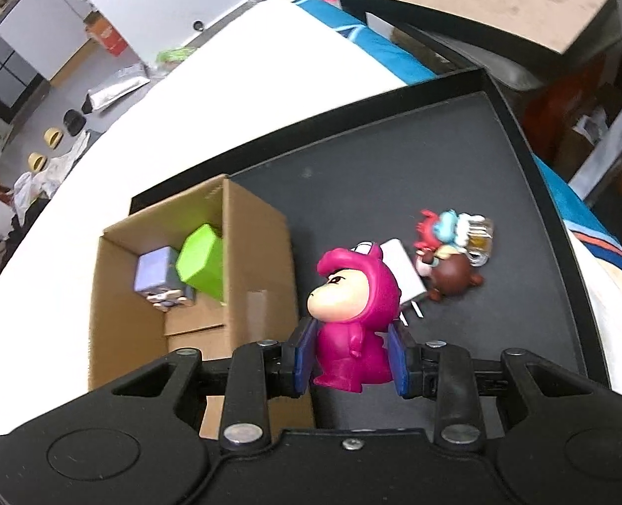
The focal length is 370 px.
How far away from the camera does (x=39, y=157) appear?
1.58 m

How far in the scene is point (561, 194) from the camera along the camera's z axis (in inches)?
10.22

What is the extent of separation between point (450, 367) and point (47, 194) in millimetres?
1616

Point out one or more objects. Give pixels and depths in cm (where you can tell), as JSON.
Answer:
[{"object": "tray floor", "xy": [392, 169], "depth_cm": 31.5}, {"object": "box", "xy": [253, 268], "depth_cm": 24.6}, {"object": "magenta dinosaur-suit figurine", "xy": [354, 313], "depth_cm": 13.3}, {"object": "mug", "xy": [461, 228], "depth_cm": 25.3}, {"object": "white plug adapter", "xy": [404, 270]}]

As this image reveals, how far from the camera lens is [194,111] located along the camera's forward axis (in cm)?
46.2

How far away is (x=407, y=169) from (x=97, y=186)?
0.46 m

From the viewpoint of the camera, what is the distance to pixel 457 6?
383 mm

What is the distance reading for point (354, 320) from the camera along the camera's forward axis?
0.13 m

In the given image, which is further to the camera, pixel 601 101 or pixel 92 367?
pixel 601 101

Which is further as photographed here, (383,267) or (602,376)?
(602,376)

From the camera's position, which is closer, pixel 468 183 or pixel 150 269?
pixel 468 183

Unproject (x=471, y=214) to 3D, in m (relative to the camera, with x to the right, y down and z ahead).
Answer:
(0.127, -0.030, 0.275)

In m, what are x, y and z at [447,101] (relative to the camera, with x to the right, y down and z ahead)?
(0.127, -0.144, 0.314)

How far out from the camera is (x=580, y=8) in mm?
308

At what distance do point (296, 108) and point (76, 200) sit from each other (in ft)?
1.33

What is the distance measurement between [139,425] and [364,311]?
0.09 m

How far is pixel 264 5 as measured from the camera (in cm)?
49.8

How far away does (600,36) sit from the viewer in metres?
0.29
